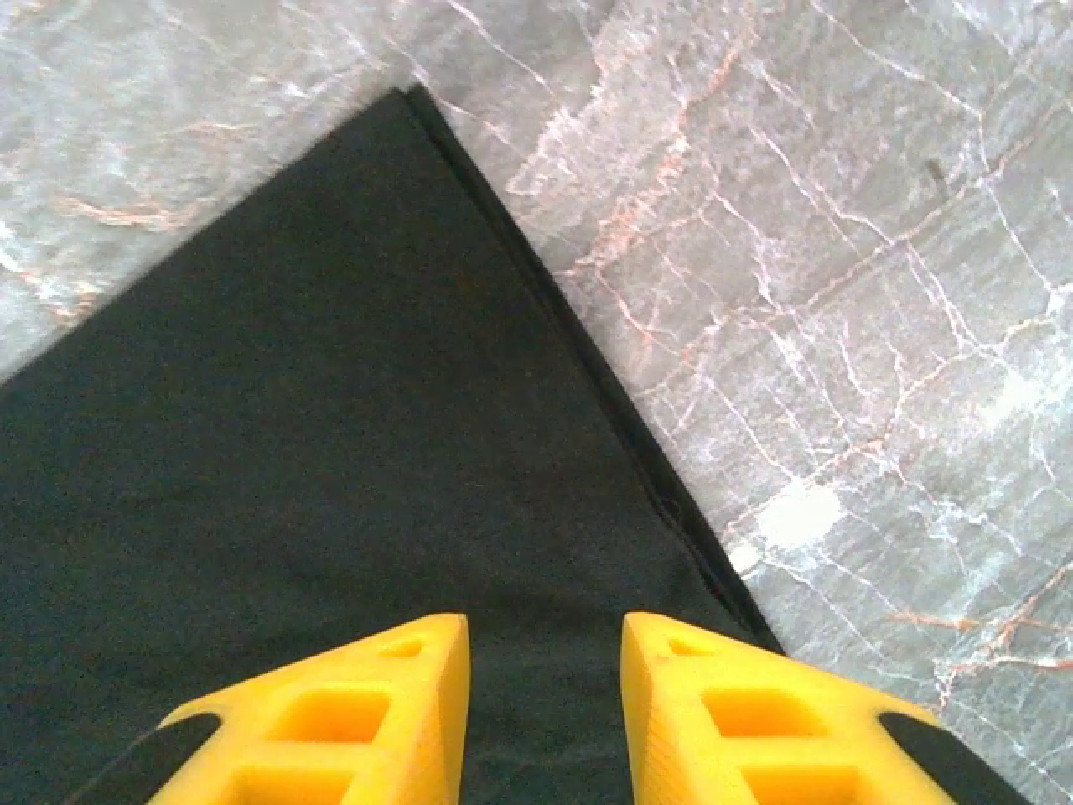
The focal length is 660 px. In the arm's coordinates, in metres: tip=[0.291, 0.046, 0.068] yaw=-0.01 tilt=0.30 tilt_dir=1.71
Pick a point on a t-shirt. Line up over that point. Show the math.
T-shirt: pixel (337, 421)
Spot straight below the gripper: (556, 513)
Error right in the picture: about -0.049 m
Error up in the picture: about 0.022 m
Picture right, in the arm's axes = (cos(yaw), sin(yaw)) = (cos(-0.01), sin(-0.01)) = (1.000, -0.010)
Picture up, in the arm's axes = (-sin(yaw), cos(yaw)) = (0.010, 1.000)
Move = error right * picture right + error up * picture up = -0.049 * (1.000, -0.010) + 0.022 * (0.010, 1.000) = (-0.049, 0.022) m
Goal = tip + move = (0.291, 0.046) + (-0.049, 0.022) = (0.242, 0.068) m
Length of the move = sqrt((-0.049)^2 + 0.022^2) = 0.054 m
Lined up before moving (within 0.02 m)? 0.054 >= 0.02, so no
